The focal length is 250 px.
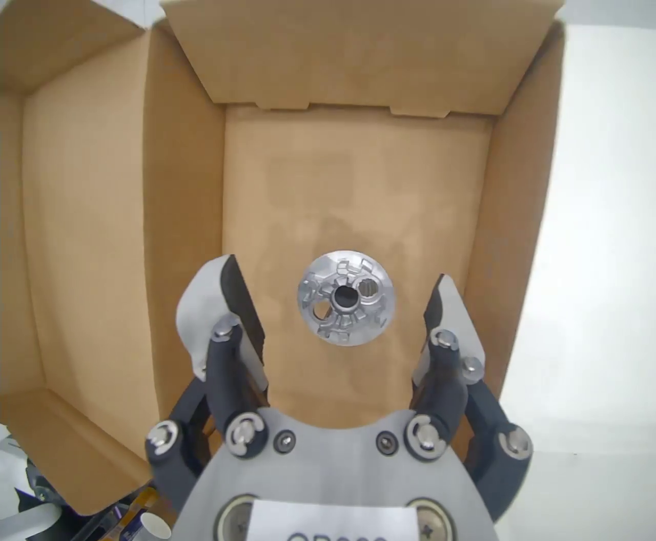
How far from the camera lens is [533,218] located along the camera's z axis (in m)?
0.129

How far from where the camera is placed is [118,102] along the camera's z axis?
0.138 m

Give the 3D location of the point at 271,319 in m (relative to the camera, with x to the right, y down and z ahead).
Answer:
(-0.045, 0.043, 0.220)

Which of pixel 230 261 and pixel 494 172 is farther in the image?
pixel 494 172

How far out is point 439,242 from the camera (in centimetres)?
18.2

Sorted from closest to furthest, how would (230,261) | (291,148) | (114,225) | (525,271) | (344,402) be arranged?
(230,261) < (525,271) < (114,225) < (291,148) < (344,402)

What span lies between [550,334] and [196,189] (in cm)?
28.9

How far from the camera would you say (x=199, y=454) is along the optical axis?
0.245 ft

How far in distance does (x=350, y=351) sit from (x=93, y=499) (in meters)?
0.221

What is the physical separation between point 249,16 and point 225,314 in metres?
0.142

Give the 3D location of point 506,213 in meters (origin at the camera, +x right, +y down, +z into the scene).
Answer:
(0.117, -0.037, 0.151)

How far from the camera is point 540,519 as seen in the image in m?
0.208

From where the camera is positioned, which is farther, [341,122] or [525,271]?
[341,122]

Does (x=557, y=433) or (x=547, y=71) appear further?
(x=557, y=433)

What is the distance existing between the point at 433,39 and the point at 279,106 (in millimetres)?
105

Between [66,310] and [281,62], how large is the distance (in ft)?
0.841

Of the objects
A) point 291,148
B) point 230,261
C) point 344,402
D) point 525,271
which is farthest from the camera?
point 344,402

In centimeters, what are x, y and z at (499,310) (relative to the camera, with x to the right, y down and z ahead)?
(11.4, 2.5, 15.4)

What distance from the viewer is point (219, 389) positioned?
0.239 feet

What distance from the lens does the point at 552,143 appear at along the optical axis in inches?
4.56

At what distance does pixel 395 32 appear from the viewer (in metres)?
0.112

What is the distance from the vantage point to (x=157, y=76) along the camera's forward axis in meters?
0.130

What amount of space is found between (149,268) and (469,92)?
0.227 meters
